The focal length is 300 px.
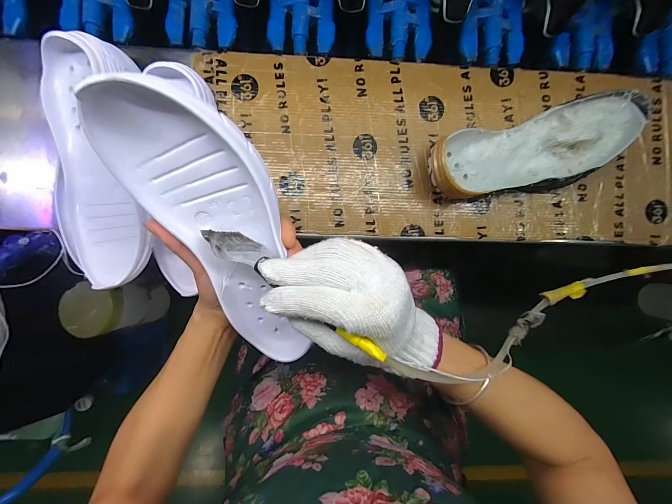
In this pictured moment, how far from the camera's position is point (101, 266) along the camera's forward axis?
0.334 meters

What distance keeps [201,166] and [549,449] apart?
379 mm

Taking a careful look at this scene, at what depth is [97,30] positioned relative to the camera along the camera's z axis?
0.406 metres

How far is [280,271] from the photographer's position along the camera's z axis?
216mm

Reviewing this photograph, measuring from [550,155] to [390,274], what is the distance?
0.332m

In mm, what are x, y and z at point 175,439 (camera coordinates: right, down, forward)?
(-167, 194, 311)

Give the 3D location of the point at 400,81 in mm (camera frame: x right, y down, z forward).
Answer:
(86, -225, 395)

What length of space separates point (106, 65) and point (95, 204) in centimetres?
14.7

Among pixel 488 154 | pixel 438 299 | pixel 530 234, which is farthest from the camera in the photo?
pixel 438 299

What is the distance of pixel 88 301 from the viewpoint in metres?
0.392

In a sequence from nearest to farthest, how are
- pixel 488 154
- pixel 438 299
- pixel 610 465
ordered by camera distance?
1. pixel 610 465
2. pixel 488 154
3. pixel 438 299

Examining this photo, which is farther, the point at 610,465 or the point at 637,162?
the point at 637,162

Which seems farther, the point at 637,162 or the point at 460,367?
the point at 637,162

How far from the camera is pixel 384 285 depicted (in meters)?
0.203

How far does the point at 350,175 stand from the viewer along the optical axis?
0.395 m

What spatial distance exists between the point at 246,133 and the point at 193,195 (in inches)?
7.09

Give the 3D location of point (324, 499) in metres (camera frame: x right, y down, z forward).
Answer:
(-0.008, 0.168, 0.204)

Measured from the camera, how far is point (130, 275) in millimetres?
322

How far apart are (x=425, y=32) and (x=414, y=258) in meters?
0.367

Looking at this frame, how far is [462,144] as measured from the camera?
37.3cm

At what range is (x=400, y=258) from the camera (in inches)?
23.34

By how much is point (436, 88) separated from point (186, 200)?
1.135ft

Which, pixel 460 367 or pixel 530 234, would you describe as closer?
pixel 460 367
